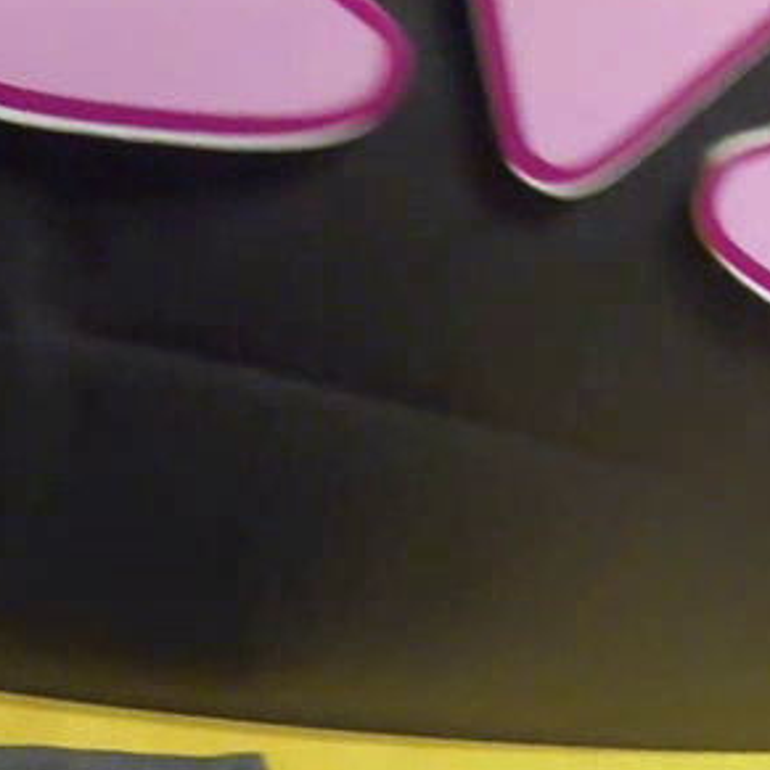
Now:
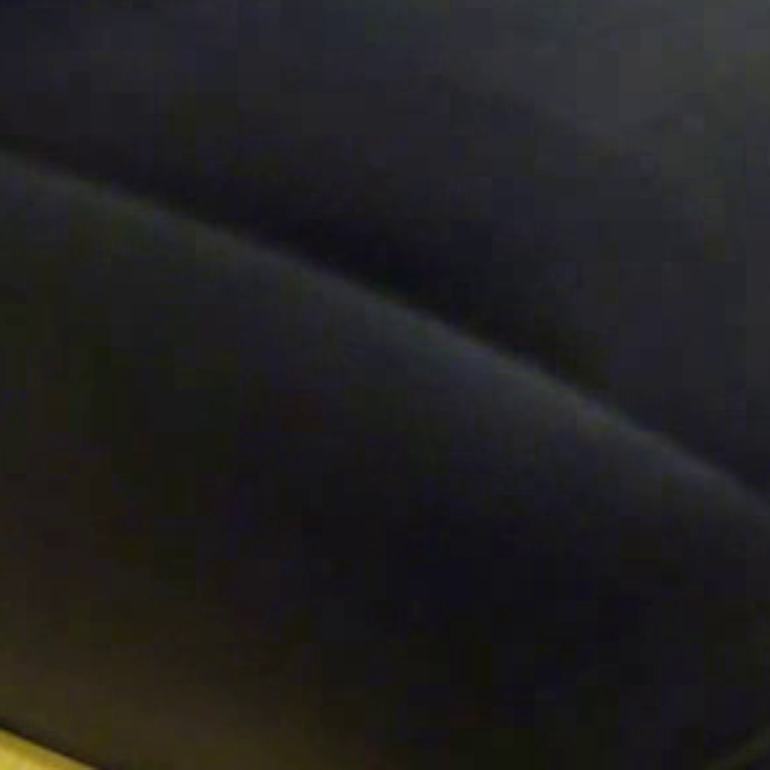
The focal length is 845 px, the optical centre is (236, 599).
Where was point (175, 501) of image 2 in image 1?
out of view
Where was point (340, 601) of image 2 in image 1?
out of view
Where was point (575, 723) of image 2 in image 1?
out of view
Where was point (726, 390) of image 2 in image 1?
out of view
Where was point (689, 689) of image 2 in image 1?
out of view
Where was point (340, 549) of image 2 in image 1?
out of view
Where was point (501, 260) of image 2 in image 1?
out of view
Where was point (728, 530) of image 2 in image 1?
out of view
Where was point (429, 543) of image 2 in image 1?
out of view
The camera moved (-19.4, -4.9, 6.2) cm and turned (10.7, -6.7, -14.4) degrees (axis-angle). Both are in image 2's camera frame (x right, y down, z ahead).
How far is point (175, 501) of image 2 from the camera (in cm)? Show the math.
Same point in image 1: out of view, so can't triangulate
Depth by eye ~ 22.6 cm
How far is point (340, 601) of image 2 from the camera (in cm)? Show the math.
Same point in image 1: out of view, so can't triangulate
Depth by eye ~ 23.5 cm
